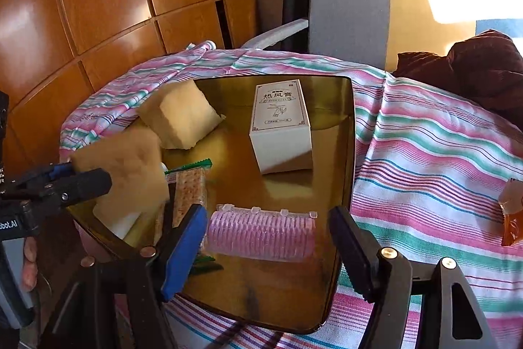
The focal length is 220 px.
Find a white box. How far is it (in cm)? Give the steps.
Position in the image: (281, 125)
Endpoints: (249, 130), (309, 123)
Apparent size = sqrt((309 - 249)**2 + (130 - 123)**2) = 60 px
Actual size ~ 4.8 cm
Distance = focal length * actual size / apparent size = 220 * 4.8 / 60 = 17.6 cm
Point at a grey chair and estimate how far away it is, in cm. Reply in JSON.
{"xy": [348, 5], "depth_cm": 72.5}
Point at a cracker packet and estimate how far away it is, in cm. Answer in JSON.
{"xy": [189, 194], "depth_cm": 18.0}
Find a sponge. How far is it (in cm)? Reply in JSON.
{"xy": [127, 172], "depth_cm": 14.5}
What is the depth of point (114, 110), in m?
0.388
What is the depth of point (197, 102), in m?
0.252
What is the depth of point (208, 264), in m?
0.151
